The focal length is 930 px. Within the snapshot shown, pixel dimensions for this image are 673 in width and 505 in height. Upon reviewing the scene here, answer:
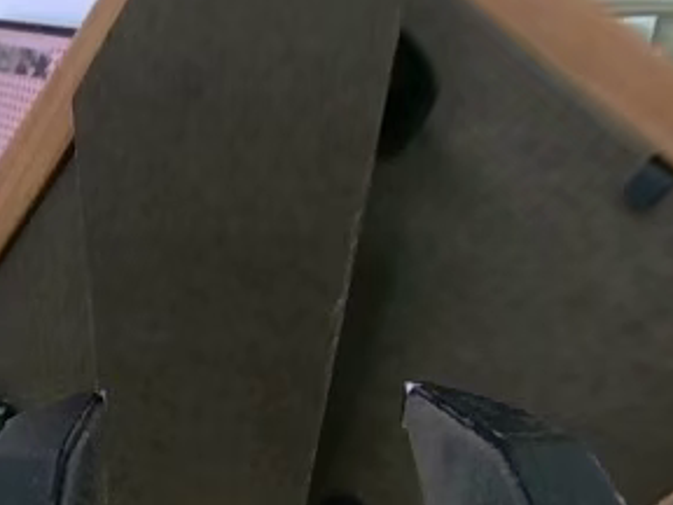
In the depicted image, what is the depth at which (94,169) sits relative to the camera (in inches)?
5.56

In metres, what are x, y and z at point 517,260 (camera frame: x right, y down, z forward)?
(0.026, 0.001, 0.141)

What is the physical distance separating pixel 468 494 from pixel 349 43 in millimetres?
69

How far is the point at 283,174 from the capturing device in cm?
13.7

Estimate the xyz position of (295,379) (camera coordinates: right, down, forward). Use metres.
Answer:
(-0.007, 0.020, 0.146)

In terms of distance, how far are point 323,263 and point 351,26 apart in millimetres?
34

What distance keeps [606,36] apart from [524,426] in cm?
6.7

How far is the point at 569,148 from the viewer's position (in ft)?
0.449

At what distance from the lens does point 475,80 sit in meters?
0.138

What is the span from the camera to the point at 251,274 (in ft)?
0.466

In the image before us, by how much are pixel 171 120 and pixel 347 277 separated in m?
0.035

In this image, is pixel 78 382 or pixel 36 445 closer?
pixel 36 445

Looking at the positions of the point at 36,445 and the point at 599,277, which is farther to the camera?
the point at 599,277

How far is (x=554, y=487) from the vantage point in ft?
0.248

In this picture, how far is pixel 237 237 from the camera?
0.141 metres

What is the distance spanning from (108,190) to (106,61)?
0.064 feet

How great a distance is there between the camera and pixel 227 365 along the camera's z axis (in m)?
0.147

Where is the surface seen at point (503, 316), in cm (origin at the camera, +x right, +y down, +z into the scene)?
(2.4, 1.0, 14.3)

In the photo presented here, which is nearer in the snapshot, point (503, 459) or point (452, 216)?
point (503, 459)

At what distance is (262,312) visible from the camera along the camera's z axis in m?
0.143

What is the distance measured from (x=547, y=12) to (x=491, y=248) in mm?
33
